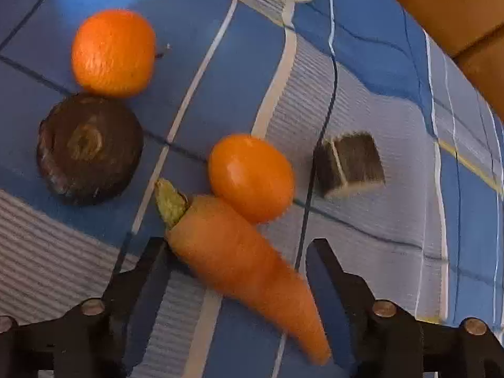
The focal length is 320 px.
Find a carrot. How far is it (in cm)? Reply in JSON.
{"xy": [208, 235], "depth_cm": 10.8}
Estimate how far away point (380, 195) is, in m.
0.18
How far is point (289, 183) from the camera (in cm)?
13.1
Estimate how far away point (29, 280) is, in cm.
9.4
